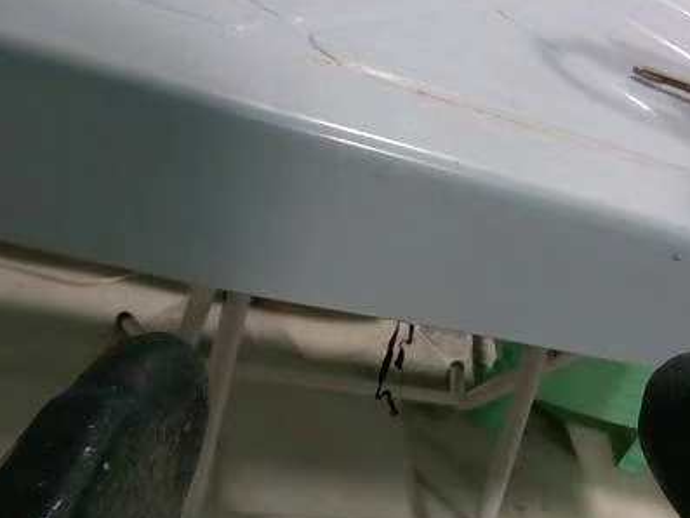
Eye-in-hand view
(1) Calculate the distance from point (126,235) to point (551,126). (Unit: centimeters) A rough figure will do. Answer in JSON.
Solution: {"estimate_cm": 10}
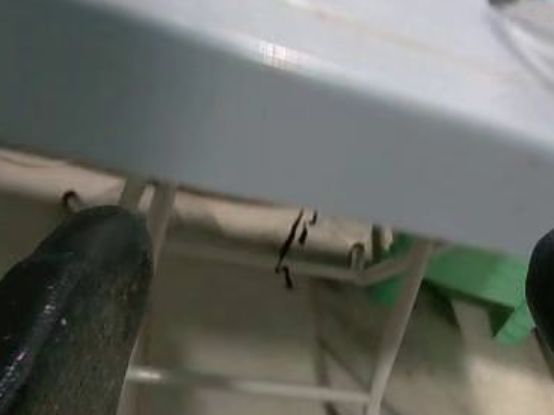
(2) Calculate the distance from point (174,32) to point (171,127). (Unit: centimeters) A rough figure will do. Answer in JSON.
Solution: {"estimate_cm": 2}
